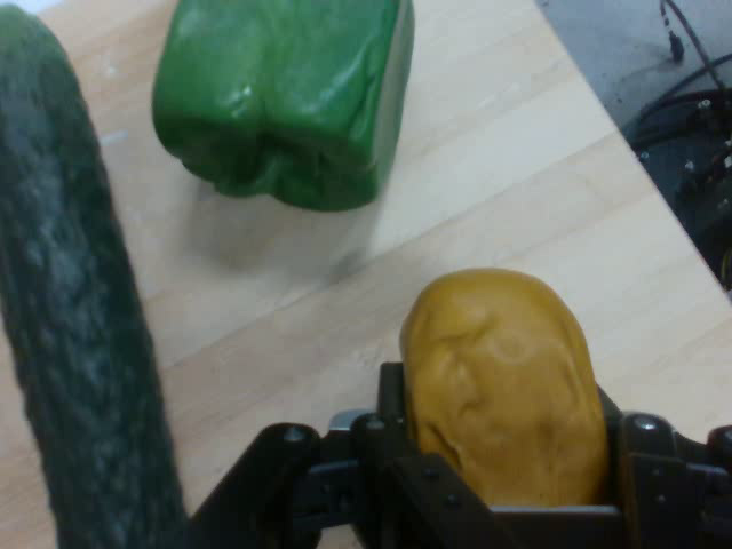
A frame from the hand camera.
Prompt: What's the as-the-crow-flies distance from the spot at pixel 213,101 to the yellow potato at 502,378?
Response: 4.0 inches

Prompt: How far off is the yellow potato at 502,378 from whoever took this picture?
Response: 5.7 inches

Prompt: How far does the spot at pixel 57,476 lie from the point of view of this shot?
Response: 7.5 inches

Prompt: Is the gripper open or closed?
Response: The gripper is partly open, with its fingers around a brownish-yellow object.

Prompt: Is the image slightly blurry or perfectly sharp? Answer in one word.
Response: Blurry

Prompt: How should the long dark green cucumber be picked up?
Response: Grip gently around its middle

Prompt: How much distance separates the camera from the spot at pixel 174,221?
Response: 9.3 inches

